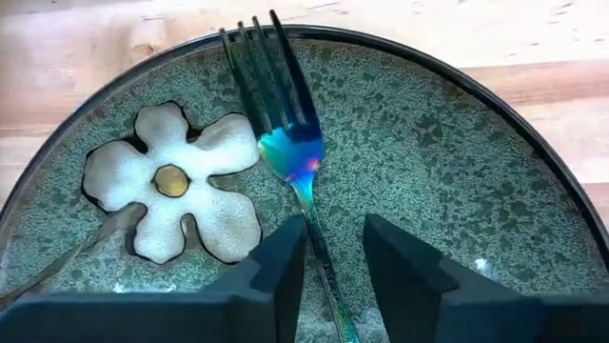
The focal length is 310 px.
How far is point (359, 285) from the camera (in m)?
0.108
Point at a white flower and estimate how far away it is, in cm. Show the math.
Location: (176, 181)
Edge pixels: (170, 103), (172, 257)
Size in the image = sqrt((172 - 170)^2 + (257 - 103)^2) = 154 px
Actual size: about 5.6 cm
Depth = focal length * actual size / size in the image = 310 * 5.6 / 154 = 11.3 cm
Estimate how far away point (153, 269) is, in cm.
11.3
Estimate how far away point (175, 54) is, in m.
0.102
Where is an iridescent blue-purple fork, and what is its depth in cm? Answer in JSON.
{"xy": [285, 143], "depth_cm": 10.5}
